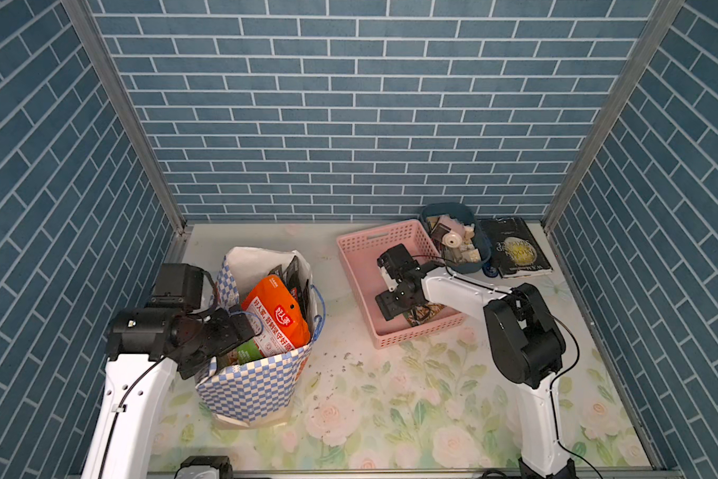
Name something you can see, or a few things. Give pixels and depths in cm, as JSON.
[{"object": "black book with yellow picture", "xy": [513, 251], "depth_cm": 114.5}, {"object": "pink paper roll", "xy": [452, 240], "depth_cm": 110.6}]
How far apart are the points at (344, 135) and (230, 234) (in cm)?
47.4
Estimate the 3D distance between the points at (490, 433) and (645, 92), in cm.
83.8
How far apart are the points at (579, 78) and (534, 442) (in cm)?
82.3
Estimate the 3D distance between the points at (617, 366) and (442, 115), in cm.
77.3
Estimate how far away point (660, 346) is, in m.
0.83
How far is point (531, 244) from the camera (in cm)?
116.8
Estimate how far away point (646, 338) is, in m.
0.87
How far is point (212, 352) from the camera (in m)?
0.62
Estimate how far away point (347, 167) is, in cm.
111.7
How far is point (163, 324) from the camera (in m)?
0.46
